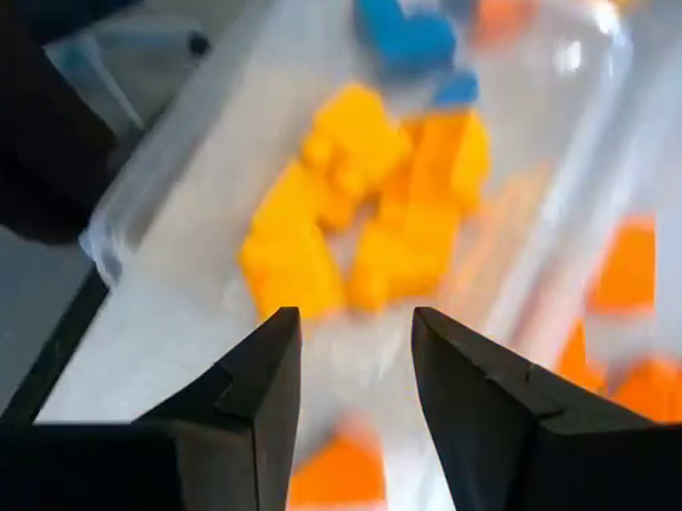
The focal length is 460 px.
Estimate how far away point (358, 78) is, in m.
0.422
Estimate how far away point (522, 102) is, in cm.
40.7
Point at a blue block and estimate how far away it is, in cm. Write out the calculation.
Pixel: (459, 87)
Opposite edges: (438, 88), (478, 88)
Span in pixels = 478 - 438 = 40 px
Physical span: about 3.2 cm
Depth = focal length * physical span / span in pixels = 460 * 3.2 / 40 = 36.8 cm
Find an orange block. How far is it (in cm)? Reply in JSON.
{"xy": [623, 293], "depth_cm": 31.2}
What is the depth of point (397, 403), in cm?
32.8
